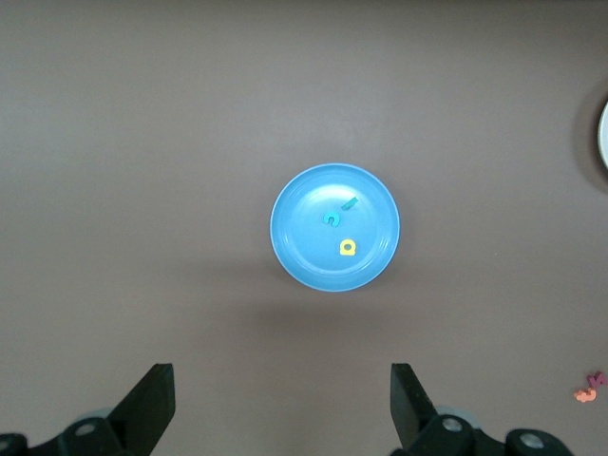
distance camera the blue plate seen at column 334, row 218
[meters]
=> 0.577
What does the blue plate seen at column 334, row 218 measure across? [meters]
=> 0.197
